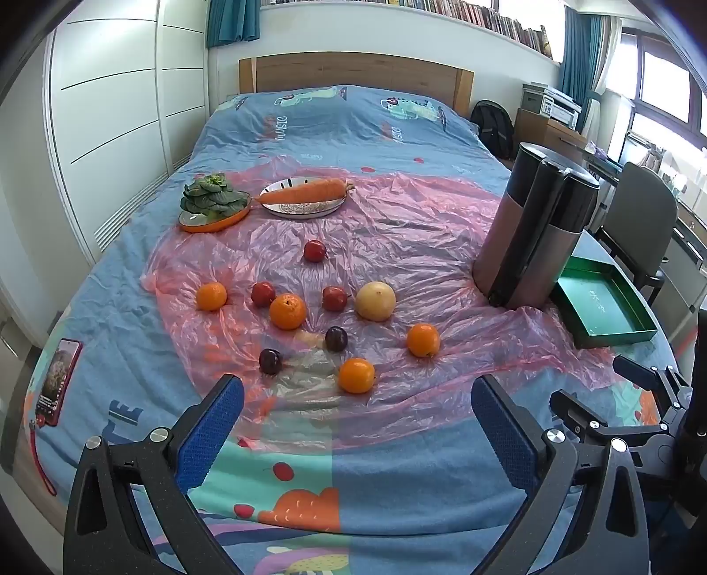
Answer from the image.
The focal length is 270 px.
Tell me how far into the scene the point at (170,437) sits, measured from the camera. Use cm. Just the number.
6.3
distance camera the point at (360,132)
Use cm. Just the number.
102.4
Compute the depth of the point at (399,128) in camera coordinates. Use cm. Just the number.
110.0
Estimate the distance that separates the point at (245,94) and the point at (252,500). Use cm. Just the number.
171.5
